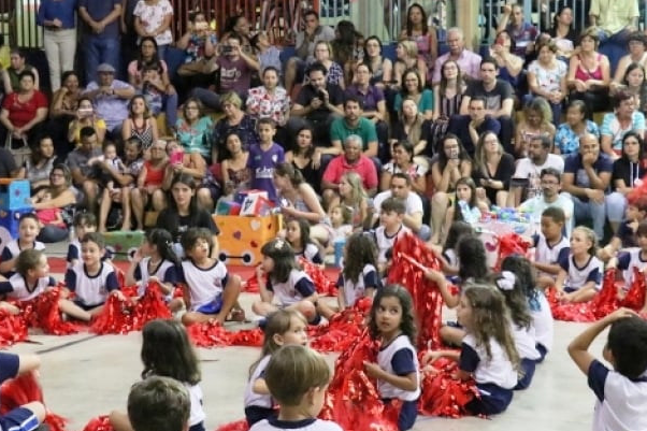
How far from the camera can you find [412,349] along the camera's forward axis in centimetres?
701

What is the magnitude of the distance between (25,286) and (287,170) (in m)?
3.45

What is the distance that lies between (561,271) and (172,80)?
7.69 meters

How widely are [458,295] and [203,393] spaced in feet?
6.09

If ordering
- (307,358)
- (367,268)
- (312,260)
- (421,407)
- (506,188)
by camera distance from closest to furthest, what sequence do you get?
1. (307,358)
2. (421,407)
3. (367,268)
4. (312,260)
5. (506,188)

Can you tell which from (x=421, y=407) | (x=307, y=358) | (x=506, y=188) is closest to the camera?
(x=307, y=358)

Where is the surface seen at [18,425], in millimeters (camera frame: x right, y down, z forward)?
(-1530, 1052, 6813)

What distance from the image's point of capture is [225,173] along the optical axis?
48.2 feet

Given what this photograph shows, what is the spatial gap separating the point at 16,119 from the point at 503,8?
6253 millimetres

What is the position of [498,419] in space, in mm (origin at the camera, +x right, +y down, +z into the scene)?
(961, 1124, 7526)

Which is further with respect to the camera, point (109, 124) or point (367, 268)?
point (109, 124)

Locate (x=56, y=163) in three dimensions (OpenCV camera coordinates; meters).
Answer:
(-3.14, -0.61, 15.99)

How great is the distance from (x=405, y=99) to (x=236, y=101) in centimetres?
193

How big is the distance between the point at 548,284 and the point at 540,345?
87.2 inches

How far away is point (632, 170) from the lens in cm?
1321

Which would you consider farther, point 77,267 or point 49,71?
point 49,71

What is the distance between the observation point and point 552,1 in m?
17.0

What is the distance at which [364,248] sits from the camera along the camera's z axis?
941cm

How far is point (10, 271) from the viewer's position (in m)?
11.3

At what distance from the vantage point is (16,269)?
35.1 feet

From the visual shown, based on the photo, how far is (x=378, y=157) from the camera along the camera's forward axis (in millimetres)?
14964

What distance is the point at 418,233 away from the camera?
1249 centimetres

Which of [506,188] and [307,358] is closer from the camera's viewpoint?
[307,358]
